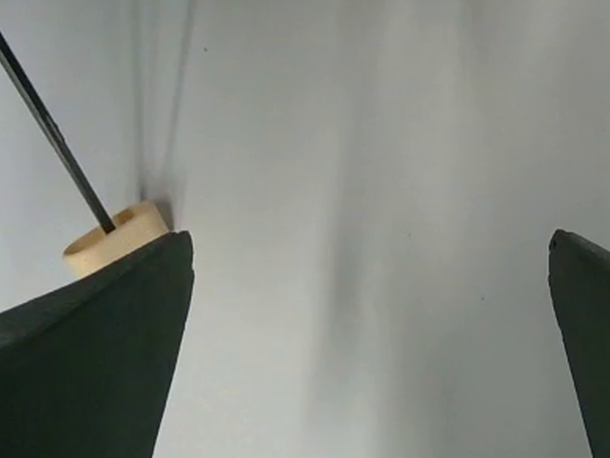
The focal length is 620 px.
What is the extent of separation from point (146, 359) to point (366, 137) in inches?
8.59

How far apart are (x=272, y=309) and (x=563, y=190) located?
0.160m

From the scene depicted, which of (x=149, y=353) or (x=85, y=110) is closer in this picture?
(x=149, y=353)

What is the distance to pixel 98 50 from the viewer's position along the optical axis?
1.492 feet

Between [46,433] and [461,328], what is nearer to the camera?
[46,433]

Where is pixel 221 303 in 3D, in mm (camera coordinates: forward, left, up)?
(347, 45, -40)

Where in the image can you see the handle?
(66, 154)

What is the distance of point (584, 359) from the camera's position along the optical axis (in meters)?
0.123

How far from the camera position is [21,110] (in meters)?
0.488

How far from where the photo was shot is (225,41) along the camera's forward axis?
38.9 centimetres

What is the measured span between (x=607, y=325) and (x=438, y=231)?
18.1 cm

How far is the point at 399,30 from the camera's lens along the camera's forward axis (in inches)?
12.69

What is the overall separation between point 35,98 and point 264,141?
119 millimetres

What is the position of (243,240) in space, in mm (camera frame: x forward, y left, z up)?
(349, 34, -6)

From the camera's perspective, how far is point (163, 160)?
1.295 ft

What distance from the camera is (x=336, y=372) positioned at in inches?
11.93

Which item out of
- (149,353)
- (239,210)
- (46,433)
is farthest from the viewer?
(239,210)

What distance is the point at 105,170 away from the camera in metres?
0.421
